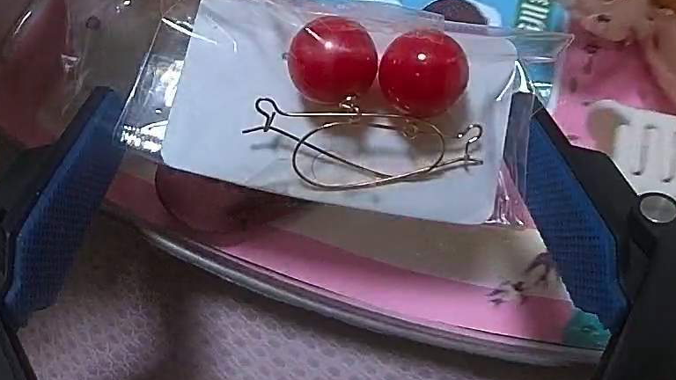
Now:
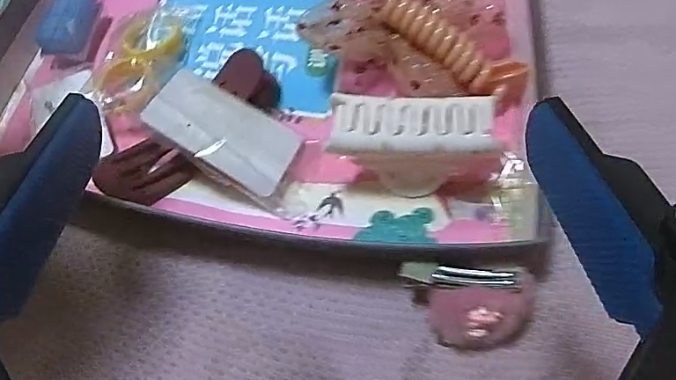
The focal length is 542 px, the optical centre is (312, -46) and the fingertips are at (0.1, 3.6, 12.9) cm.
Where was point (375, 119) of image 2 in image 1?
[670, 155]
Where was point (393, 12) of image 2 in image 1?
out of view
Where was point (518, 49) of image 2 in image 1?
out of view
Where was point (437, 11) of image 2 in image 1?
out of view
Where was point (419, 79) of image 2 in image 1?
out of view
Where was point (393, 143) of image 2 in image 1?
out of view
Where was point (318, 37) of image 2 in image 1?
out of view
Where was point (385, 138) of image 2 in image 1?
out of view
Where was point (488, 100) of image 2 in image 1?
out of view
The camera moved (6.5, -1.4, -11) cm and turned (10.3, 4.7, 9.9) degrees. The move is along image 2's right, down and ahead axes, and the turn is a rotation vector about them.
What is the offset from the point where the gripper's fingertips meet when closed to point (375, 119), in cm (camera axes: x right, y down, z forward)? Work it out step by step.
Same point in image 1: (670, 155)
Lens distortion: too large to triangulate
Estimated depth: about 21.6 cm
Right of the camera: about 2.6 cm
Down from the camera: about 6.8 cm
From the fingertips = (right, down, depth) - fingertips = (2.6, 6.8, 21.6) - (0.1, 3.6, 12.9) = (2.5, 3.2, 8.7) cm
Would the fingertips close on that exact spot? no
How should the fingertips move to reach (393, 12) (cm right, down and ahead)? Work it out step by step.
Same point in image 1: out of view, so can't triangulate
Estimated depth: about 25.7 cm
Right of the camera = (x - centre x) * depth / focal length = (393 - 312) * 25.7 / 542 = 3.8 cm
Down from the camera = (y - centre y) * depth / focal length = (12 - (-46)) * 25.7 / 542 = 2.8 cm
From the fingertips = (right, down, depth) - fingertips = (3.8, 2.8, 25.7) - (0.1, 3.6, 12.9) = (3.7, -0.8, 12.8) cm
Would the fingertips close on that exact spot? no
